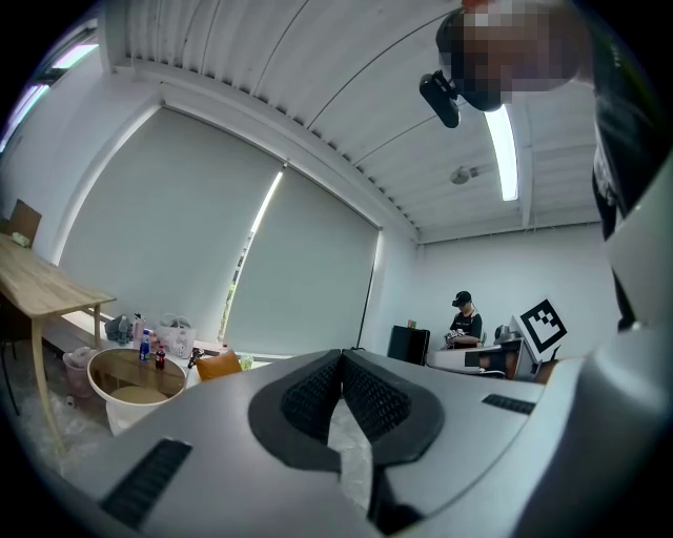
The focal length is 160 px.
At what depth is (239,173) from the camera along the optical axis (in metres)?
1.309

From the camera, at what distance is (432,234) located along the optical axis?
9.115 feet

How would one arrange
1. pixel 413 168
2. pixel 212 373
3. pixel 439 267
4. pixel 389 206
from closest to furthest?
pixel 212 373 → pixel 413 168 → pixel 389 206 → pixel 439 267

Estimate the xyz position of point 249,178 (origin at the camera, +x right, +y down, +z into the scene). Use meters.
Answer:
(-0.906, -0.965, 1.377)

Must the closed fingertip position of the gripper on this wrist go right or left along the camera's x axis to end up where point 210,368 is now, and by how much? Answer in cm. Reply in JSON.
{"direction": "left", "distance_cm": 69.7}

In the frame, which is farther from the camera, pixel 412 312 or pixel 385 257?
pixel 412 312

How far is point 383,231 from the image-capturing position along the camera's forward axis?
100.00 inches

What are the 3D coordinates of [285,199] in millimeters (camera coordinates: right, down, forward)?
(-570, -792, 1601)

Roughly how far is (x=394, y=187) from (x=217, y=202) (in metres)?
2.211

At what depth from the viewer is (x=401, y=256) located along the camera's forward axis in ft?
8.481

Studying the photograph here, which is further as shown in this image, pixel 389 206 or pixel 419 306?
pixel 419 306

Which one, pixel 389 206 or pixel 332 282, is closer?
pixel 332 282

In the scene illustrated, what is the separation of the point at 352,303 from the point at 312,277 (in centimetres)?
70.4

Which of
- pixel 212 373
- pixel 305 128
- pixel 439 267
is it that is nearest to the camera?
pixel 212 373

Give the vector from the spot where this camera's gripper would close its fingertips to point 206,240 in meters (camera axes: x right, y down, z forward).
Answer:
(-1.172, -0.333, 1.054)

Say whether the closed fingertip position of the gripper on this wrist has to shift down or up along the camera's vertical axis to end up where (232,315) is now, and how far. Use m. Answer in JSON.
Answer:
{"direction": "down", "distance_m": 0.340}

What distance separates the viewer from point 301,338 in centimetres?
163.2

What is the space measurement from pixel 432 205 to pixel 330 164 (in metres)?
1.680

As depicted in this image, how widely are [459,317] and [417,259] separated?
150.9 cm

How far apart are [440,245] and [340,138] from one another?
253.0cm

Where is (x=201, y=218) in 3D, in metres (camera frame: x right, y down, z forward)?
(-1.216, -0.478, 1.122)

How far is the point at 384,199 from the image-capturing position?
7.312ft

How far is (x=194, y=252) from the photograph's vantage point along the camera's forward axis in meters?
1.096

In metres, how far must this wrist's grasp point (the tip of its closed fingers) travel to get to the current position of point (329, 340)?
1.931

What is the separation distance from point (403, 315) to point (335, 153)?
2623mm

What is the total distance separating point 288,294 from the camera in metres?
1.583

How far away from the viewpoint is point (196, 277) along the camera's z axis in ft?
3.643
